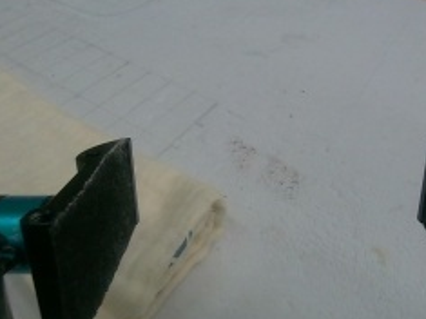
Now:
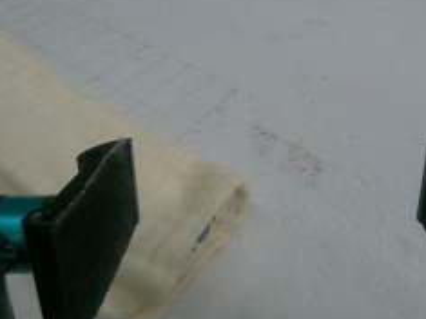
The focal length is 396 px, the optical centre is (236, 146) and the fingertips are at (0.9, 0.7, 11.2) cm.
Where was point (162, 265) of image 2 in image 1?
[140, 281]
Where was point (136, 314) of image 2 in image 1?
out of view
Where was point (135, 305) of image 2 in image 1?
out of view
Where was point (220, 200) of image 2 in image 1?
[197, 215]
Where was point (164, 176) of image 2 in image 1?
[143, 193]
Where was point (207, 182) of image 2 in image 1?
[185, 197]
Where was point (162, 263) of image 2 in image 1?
[140, 279]
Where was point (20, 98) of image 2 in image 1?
[2, 117]
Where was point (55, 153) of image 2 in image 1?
[36, 171]
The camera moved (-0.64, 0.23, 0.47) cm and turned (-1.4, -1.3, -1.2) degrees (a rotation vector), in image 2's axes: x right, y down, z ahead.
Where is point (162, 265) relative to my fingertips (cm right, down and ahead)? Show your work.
Match in image 1: (140, 281)
Lens distortion: small
With the camera's turn undone = (140, 281) rotated by (1.4, 1.3, 1.2) degrees = (148, 268)
Disparity in x = 148 − 162 = -14 px
Pixels from centre = 148 − 236 = -88 px
Depth = (focal length × move right − pixels from centre × move ahead) / disparity = (396 × (-0.64) − (-88) × 0.47) / (-14) = (-253.44 − (-41.36)) / (-14) = -212.08 / (-14) = 15.1 cm
Right of the camera = (x − centre x) × depth / focal length = (162 − 236) × 15.1 / 396 = -2.8 cm
Down from the camera = (y − centre y) × depth / focal length = (265 − 146) × 15.1 / 396 = 4.5 cm
Offset = (right, down, depth) − fingertips = (-2.8, 4.5, 15.1) − (0.9, 0.7, 11.2) = (-3.7, 3.8, 3.9) cm
Between the fingers? no
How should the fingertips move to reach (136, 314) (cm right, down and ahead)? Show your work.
Match in image 1: out of view, so can't triangulate
Depth ≈ 14.6 cm
Right of the camera = (x − centre x) × depth / focal length = (136 − 236) × 14.6 / 396 = -3.7 cm
Down from the camera = (y − centre y) × depth / focal length = (314 − 146) × 14.6 / 396 = 6.2 cm
Offset = (right, down, depth) − fingertips = (-3.7, 6.2, 14.6) − (0.9, 0.7, 11.2) = (-4.6, 5.5, 3.4) cm
Between the fingers? no
